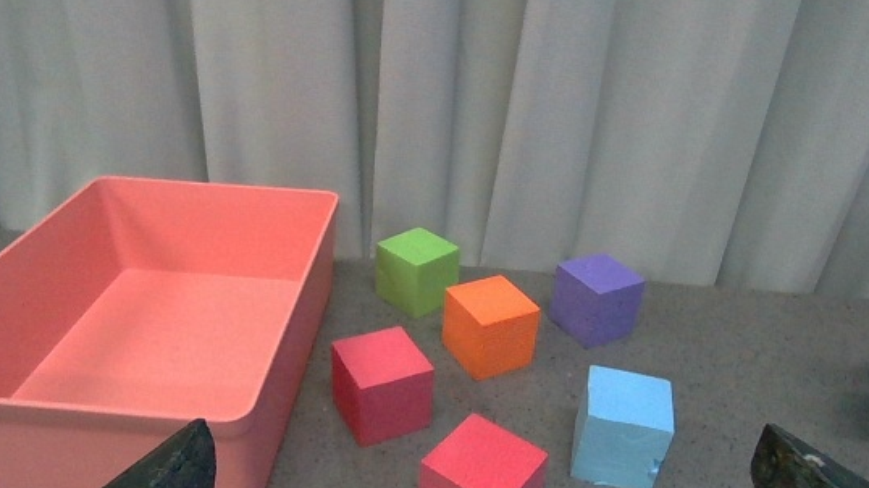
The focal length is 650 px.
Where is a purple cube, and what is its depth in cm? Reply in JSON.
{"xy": [598, 294], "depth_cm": 58.1}
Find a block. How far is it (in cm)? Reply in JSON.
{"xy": [482, 479], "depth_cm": 39.3}
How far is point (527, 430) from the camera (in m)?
0.513
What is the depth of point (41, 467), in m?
0.396
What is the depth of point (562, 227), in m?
0.692
